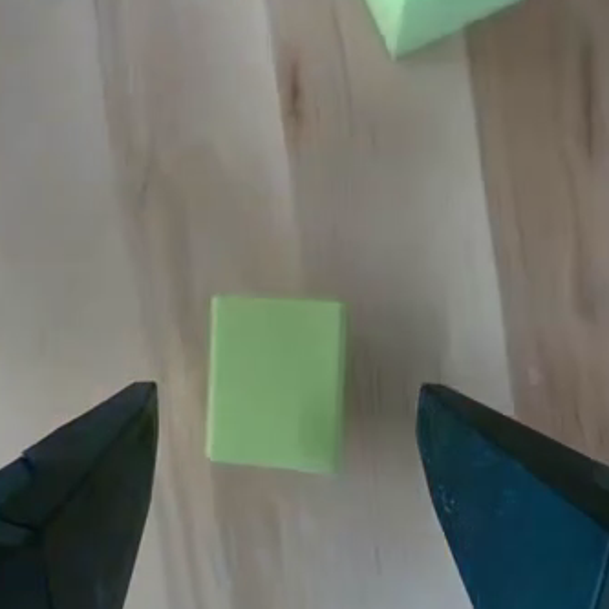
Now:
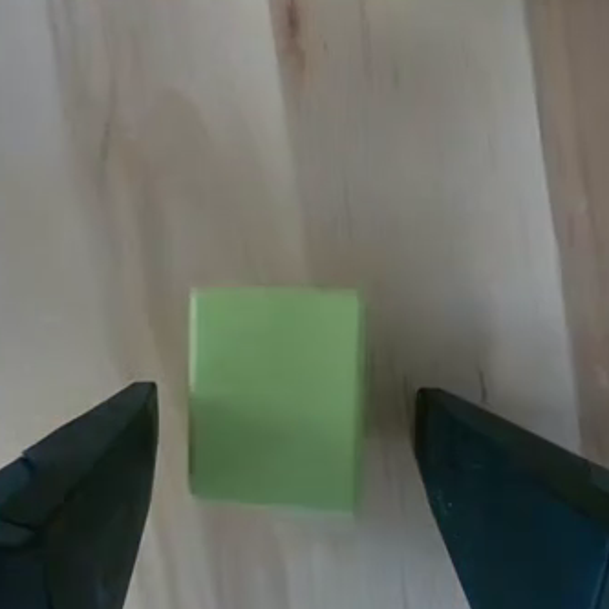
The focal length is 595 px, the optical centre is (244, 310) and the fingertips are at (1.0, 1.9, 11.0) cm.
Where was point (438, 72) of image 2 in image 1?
[405, 133]
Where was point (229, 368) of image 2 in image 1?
[241, 360]
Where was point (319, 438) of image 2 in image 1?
[309, 414]
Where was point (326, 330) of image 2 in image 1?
[315, 331]
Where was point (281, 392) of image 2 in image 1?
[280, 374]
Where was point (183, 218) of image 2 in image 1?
[205, 243]
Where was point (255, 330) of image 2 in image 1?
[261, 327]
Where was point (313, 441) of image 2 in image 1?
[304, 417]
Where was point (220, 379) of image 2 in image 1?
[234, 368]
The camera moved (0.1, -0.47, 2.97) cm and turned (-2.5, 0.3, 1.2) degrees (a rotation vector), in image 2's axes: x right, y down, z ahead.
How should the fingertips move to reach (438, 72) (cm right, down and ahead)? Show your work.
Same point in image 1: (405, 133)
Lens distortion: small
With the camera's turn undone = (405, 133) rotated by (2.5, -0.3, -1.2) degrees = (400, 101)
Parallax in x = 400 - 438 = -38 px
Pixels from centre = 400 - 244 = 156 px
Depth = (focal length × move right - pixels from centre × move ahead) / parallax = (595 × 0.1 - 156 × 2.97) / (-38) = (59.5 - 463.32) / (-38) = -403.82 / (-38) = 10.6 cm
Right of the camera = (x - centre x) × depth / focal length = (438 - 244) × 10.6 / 595 = 3.5 cm
Down from the camera = (y - centre y) × depth / focal length = (72 - 310) × 10.6 / 595 = -4.2 cm
Offset = (right, down, depth) - fingertips = (3.5, -4.2, 10.6) - (1.0, 1.9, 11.0) = (2.5, -6.1, -0.4) cm
Would closing now pinch that exact spot? no
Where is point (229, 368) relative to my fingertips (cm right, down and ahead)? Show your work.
Same point in image 1: (241, 360)
Lens distortion: small
With the camera's turn undone = (241, 360) rotated by (2.5, -0.3, -1.2) degrees = (239, 334)
Parallax in y = 334 - 368 = -34 px
Pixels from centre = 334 - 310 = 24 px
Depth = (focal length × move down - pixels from centre × move ahead) / parallax = (595 × (-0.47) - 24 × 2.97) / (-34) = (-279.65 - 71.28) / (-34) = -350.93 / (-34) = 10.3 cm
Right of the camera = (x - centre x) × depth / focal length = (229 - 244) × 10.3 / 595 = -0.3 cm
Down from the camera = (y - centre y) × depth / focal length = (368 - 310) × 10.3 / 595 = 1.0 cm
Offset = (right, down, depth) - fingertips = (-0.3, 1.0, 10.3) - (1.0, 1.9, 11.0) = (-1.3, -0.9, -0.7) cm
Would closing now pinch that exact spot? maybe
